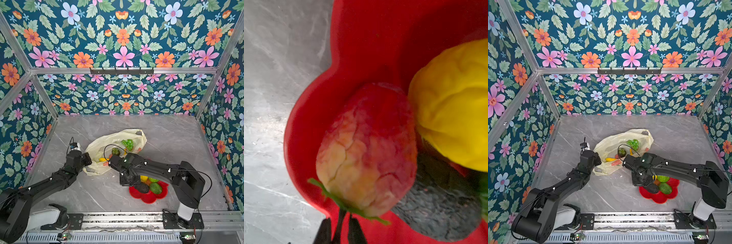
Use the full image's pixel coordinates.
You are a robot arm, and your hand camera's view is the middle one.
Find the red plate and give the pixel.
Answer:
(387, 34)

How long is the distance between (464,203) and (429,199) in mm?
22

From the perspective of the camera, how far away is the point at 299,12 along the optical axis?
0.109 meters

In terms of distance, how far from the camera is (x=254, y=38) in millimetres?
109

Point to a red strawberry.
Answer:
[369, 150]

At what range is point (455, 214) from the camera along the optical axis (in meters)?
0.116

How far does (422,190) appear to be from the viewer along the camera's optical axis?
4.47 inches

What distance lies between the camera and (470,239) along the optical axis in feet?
0.572

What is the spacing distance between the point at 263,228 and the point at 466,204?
19.3 centimetres

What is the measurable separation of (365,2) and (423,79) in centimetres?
4.8

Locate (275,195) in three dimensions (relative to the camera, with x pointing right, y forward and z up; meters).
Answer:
(-0.091, 0.157, -0.069)

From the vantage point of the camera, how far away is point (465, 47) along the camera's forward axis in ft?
0.300

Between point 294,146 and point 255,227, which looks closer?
point 294,146

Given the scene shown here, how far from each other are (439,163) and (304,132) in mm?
93

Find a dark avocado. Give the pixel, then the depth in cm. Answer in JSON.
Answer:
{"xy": [443, 206], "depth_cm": 11.4}

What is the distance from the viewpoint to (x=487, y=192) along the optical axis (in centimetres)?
14.0

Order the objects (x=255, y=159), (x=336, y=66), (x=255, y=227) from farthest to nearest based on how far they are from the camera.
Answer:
1. (x=255, y=227)
2. (x=255, y=159)
3. (x=336, y=66)

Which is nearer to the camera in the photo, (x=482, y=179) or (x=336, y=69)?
(x=336, y=69)

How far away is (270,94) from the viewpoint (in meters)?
0.123

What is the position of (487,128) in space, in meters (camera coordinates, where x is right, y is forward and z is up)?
(0.050, 0.082, -0.003)
